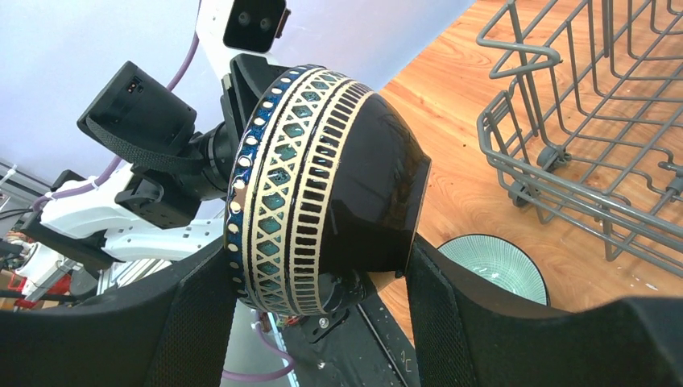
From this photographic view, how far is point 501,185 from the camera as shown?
1.407 feet

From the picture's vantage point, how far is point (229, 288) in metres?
0.120

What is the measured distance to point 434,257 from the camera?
4.31 inches

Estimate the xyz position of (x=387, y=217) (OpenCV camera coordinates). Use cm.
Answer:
(1.7, 0.9, 12.1)

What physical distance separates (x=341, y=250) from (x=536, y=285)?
0.838 ft

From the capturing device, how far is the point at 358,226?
115 millimetres

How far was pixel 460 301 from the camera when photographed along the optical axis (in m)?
0.077

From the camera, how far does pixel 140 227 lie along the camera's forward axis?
1.492 feet

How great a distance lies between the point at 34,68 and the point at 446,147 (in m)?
0.621

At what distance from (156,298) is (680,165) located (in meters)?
0.451

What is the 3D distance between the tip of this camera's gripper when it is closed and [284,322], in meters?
0.398

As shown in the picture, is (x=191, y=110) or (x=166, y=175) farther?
(x=166, y=175)

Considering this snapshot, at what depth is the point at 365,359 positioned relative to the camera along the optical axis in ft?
1.365

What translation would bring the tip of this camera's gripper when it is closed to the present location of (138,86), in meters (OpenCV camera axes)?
(-0.134, -0.093, 0.091)

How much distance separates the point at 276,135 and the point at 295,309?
6.2 centimetres

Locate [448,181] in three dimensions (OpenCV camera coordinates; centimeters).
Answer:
(15.5, -1.4, 48.8)

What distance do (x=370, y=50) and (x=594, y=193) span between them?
570mm

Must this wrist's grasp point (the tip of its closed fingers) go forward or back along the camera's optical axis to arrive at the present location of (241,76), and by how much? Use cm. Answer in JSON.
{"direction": "forward", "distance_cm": 5.8}

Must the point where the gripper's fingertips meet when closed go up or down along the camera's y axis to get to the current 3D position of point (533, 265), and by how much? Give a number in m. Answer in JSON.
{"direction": "down", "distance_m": 0.045}

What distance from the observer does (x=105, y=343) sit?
5.7 cm

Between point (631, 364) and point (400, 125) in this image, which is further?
point (400, 125)

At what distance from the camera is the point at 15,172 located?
21.66 inches

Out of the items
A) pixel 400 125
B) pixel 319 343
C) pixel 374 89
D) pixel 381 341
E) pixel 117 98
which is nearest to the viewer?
pixel 400 125

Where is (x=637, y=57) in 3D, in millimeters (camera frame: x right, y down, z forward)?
(373, -167, 428)

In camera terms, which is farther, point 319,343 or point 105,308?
point 319,343

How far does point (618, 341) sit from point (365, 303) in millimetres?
442

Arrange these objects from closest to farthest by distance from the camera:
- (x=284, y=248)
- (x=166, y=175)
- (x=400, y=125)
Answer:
(x=284, y=248)
(x=400, y=125)
(x=166, y=175)
